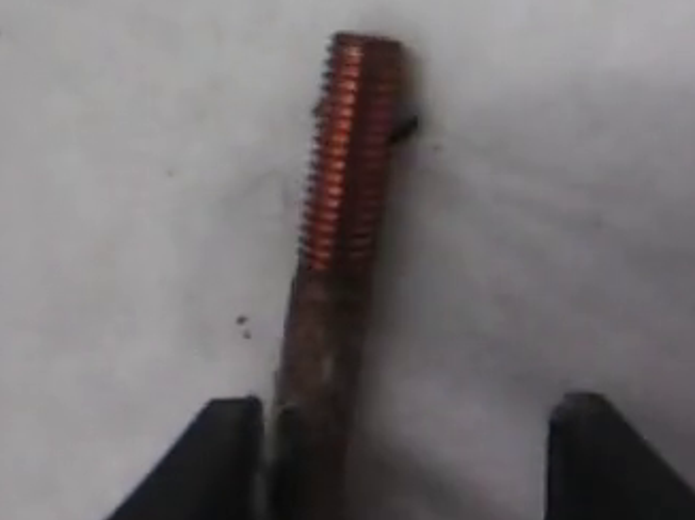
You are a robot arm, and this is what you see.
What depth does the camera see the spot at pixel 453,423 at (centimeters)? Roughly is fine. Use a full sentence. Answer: Relative to the camera, the spot at pixel 453,423 sits at a depth of 13 cm.
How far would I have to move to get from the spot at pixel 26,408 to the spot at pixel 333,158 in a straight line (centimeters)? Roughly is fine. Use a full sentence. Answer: The spot at pixel 26,408 and the spot at pixel 333,158 sit about 6 cm from each other.
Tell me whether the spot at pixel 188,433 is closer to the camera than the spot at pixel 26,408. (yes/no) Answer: Yes.
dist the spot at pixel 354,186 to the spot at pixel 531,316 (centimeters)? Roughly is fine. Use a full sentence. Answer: The distance separating the spot at pixel 354,186 and the spot at pixel 531,316 is roughly 3 cm.
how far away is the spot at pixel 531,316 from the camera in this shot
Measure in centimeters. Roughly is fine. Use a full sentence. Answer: The z-distance from the camera to the spot at pixel 531,316 is 13 cm.
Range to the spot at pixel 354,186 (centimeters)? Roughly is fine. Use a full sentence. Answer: In camera coordinates, the spot at pixel 354,186 has a depth of 12 cm.
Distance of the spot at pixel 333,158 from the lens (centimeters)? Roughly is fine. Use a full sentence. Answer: From where the picture was taken, the spot at pixel 333,158 is about 12 cm away.
